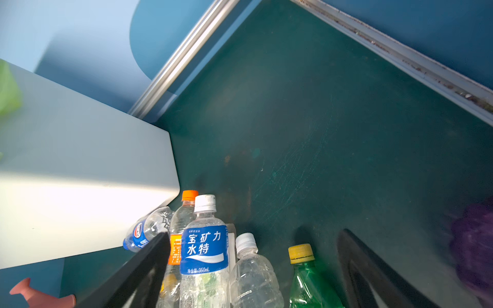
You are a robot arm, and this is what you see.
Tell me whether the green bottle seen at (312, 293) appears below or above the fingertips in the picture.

Below

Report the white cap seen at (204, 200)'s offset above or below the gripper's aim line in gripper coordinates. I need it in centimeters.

9.5 centimeters down

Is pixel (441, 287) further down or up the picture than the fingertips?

Down

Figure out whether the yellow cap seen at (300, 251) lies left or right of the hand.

Right

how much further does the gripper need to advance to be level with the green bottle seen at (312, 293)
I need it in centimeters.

3.9 centimeters

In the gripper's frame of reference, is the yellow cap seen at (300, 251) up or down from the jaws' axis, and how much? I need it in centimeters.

12.3 centimeters down

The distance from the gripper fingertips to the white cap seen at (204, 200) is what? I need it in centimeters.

17.0 centimeters

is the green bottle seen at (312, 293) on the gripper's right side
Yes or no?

Yes

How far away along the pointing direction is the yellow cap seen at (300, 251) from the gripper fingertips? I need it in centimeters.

7.2 centimeters

